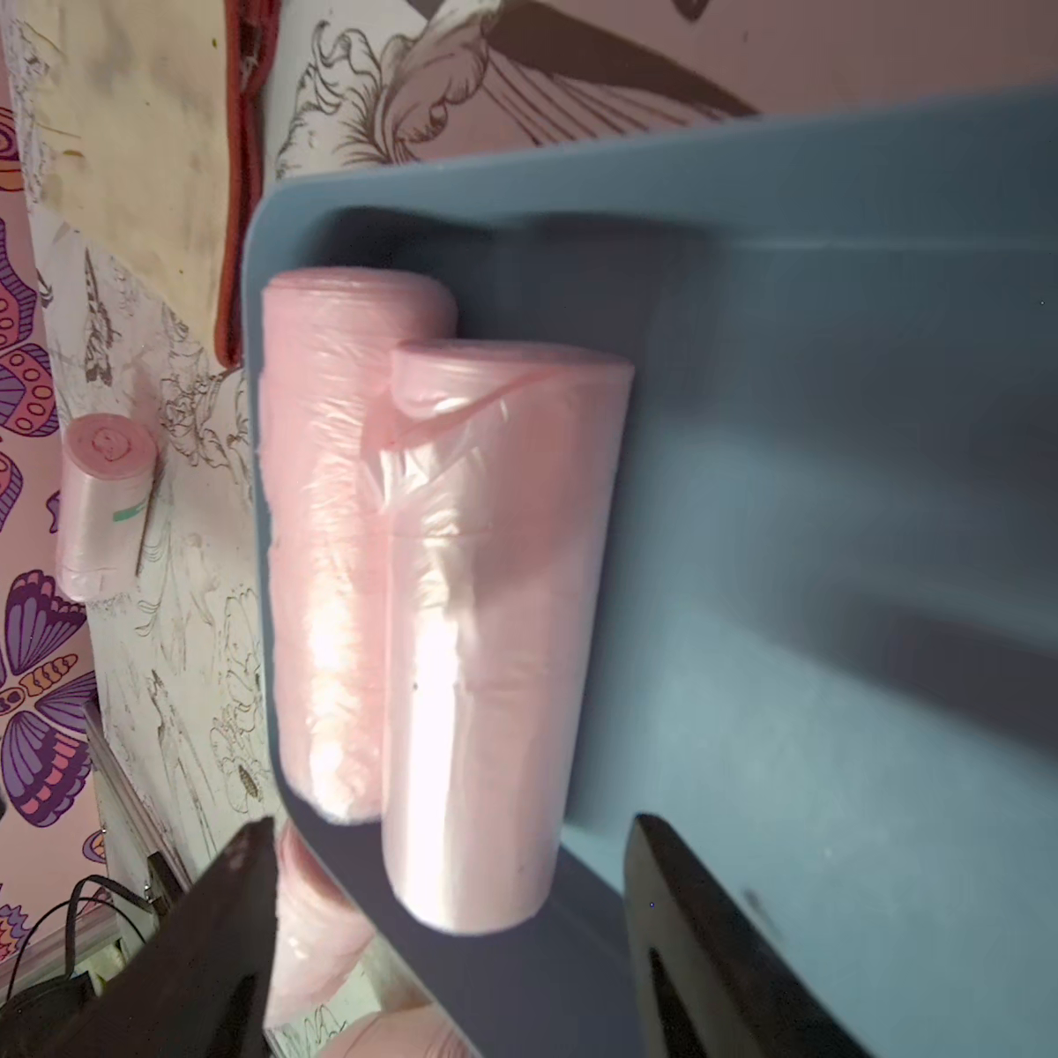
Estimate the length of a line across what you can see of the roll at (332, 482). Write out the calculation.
Actual size ≈ 13.6 cm
Edge pixels: (287, 779), (365, 269)
Size in pixels = √((365 - 287)² + (779 - 269)²) = 516 px
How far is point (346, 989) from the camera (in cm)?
30.0
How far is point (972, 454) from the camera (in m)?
0.089
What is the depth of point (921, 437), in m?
0.093
